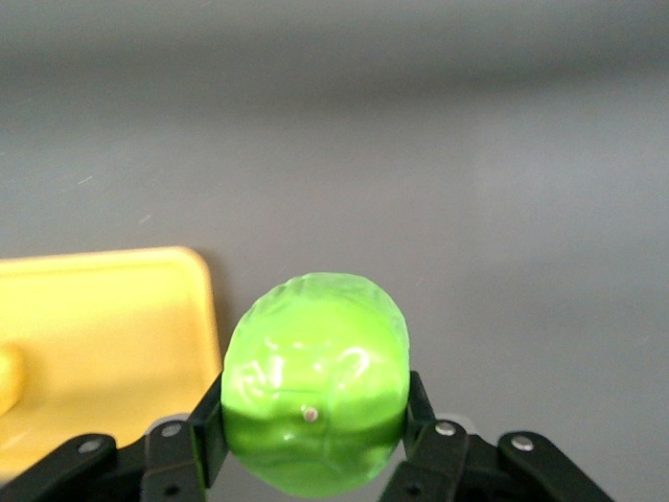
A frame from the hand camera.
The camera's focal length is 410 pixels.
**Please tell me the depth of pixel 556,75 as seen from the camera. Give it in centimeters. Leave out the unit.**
45.2

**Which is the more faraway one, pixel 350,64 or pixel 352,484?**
pixel 350,64

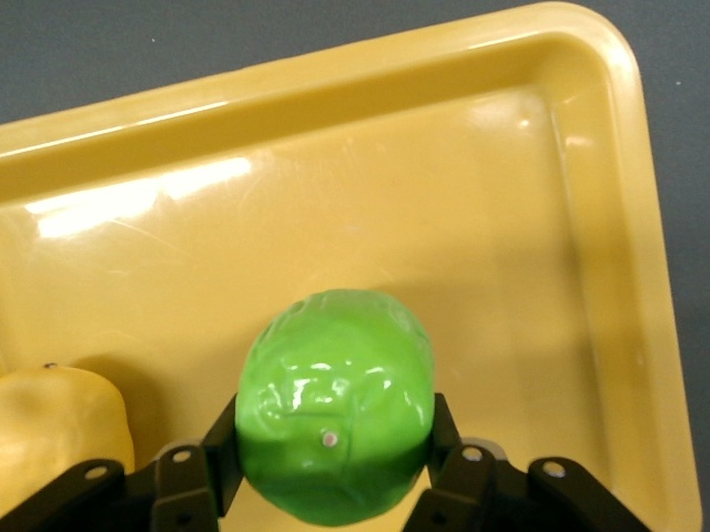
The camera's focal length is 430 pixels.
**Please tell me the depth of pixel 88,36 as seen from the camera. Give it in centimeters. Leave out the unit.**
19.6

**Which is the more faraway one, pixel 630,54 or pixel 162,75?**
pixel 162,75

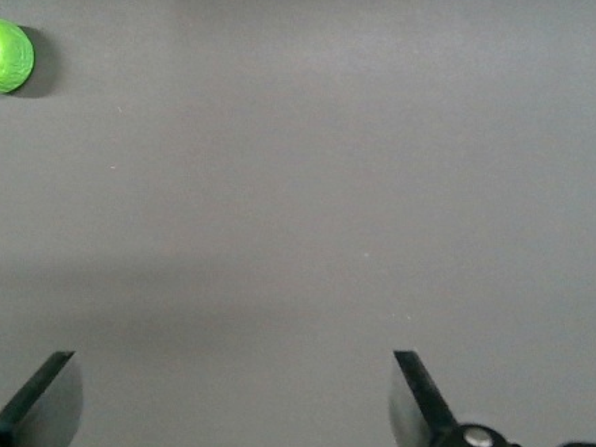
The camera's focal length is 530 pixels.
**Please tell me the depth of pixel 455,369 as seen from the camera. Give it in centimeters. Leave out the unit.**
61.7

